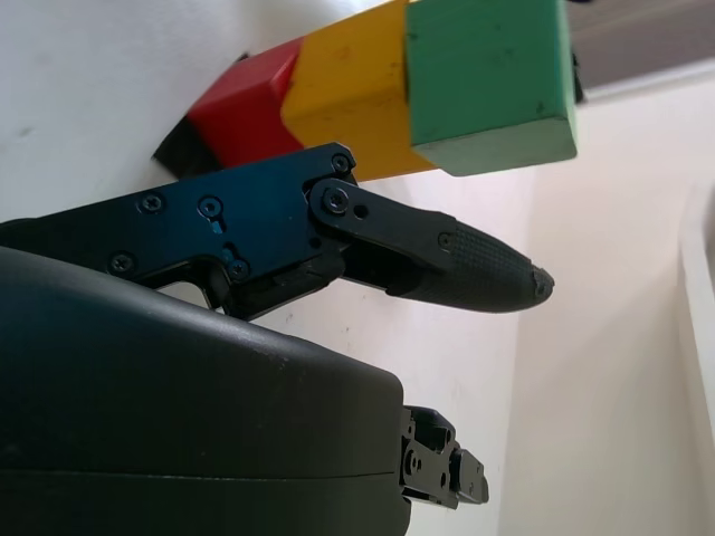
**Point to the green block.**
(489, 78)

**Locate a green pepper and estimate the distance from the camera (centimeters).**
There isn't a green pepper in this view.

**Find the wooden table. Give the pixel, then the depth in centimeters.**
The camera can't see the wooden table from here.

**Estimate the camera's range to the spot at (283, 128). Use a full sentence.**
Measured from the camera, the spot at (283, 128) is 17.5cm away.

